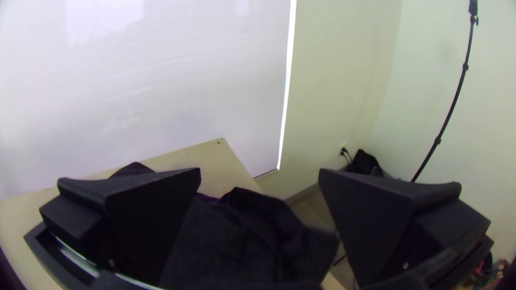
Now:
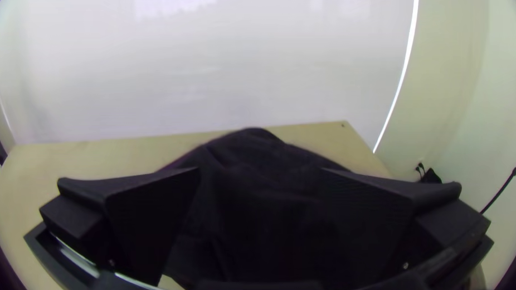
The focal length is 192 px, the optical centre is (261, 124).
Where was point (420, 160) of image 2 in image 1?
[343, 145]
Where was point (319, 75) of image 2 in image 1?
[200, 104]
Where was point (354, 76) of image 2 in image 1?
[233, 95]
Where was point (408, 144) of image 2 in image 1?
[319, 135]
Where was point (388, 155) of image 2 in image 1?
[299, 150]
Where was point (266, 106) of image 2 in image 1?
[165, 137]
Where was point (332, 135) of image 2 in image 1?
[208, 153]
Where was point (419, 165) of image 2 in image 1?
[343, 150]
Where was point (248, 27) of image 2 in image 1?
[136, 81]
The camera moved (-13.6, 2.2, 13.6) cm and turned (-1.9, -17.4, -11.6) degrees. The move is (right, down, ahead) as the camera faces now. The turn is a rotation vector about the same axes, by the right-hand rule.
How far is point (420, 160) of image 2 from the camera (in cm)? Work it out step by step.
In image 1: (343, 145)
Lens distortion: too large to triangulate
Depth by eye ≈ 88.0 cm
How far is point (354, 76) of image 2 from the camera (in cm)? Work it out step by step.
In image 1: (233, 95)
Lens distortion: too large to triangulate
Depth by eye ≈ 47.2 cm
